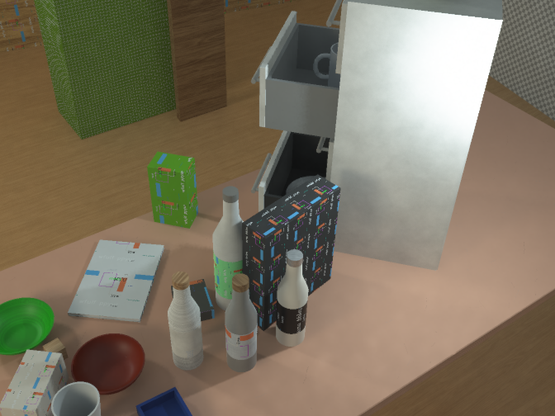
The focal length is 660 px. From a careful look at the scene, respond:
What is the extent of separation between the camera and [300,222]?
1.26m

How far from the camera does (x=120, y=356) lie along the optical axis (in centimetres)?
130.6

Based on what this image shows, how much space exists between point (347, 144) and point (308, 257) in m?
0.25

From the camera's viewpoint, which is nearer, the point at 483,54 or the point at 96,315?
the point at 483,54

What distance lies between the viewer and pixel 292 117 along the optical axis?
136.5 cm

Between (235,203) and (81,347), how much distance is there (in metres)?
0.41

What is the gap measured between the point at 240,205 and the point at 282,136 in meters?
0.20

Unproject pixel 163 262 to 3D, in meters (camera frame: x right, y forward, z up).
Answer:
(-0.261, 1.517, -0.124)

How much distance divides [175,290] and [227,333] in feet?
0.46

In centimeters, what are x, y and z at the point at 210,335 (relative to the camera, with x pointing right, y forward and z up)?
(-13.9, 135.9, -26.3)

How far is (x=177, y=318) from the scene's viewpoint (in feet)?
3.94

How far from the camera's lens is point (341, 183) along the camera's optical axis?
142.7 cm

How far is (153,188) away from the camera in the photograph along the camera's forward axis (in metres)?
1.55

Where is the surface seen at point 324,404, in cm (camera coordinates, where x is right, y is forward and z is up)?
(8.9, 124.1, -37.0)

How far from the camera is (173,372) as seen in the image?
4.223 feet

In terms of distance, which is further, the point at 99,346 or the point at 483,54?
the point at 99,346

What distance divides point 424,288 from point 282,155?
1.544 ft

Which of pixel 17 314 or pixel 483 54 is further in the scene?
pixel 17 314

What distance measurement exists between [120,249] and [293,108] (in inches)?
20.80

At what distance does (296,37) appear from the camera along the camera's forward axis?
151.6 cm

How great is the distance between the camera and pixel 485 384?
7.223ft
